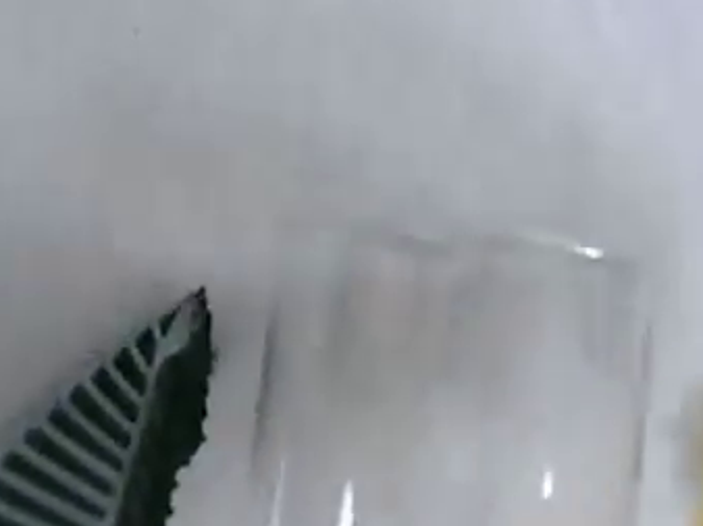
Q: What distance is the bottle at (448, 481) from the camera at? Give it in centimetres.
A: 12.6 centimetres.
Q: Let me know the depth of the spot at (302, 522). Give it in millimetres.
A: 124 millimetres.
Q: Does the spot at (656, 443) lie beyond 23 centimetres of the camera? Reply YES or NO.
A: NO.
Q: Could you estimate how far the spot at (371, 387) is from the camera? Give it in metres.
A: 0.125 metres.
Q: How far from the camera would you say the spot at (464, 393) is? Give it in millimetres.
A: 127 millimetres.
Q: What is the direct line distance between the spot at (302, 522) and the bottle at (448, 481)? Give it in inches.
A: 0.8 inches.
